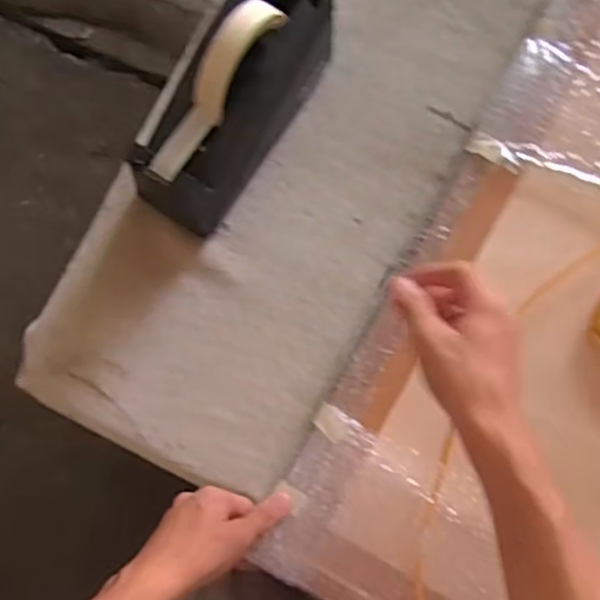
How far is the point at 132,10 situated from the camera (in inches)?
59.39

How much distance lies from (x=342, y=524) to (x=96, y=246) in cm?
31.8

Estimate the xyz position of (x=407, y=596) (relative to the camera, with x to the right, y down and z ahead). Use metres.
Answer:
(0.083, 0.229, 0.522)

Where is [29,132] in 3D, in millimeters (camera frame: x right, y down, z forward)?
(-570, -352, 1477)

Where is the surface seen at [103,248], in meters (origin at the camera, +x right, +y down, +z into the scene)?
(-0.172, -0.044, 0.609)

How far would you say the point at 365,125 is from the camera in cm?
62.3

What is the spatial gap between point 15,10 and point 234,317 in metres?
1.29

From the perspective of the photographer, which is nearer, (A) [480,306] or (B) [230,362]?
(A) [480,306]

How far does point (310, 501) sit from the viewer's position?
537 millimetres

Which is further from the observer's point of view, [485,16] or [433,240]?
[485,16]

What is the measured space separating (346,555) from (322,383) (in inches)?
5.44

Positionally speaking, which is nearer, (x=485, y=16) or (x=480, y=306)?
(x=480, y=306)

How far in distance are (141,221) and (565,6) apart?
41.6cm

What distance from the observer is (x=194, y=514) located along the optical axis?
1.648ft

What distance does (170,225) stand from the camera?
1.987 feet

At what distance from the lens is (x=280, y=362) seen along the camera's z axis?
1.891 feet

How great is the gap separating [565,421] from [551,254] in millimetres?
136

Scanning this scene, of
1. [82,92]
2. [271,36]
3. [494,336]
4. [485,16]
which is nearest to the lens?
[494,336]

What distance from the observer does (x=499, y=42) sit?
63.0 centimetres

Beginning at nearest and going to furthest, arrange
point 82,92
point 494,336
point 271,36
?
point 494,336
point 271,36
point 82,92

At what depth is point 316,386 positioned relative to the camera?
575 millimetres

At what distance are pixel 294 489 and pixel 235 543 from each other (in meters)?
0.07

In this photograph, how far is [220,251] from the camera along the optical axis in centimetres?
60.1
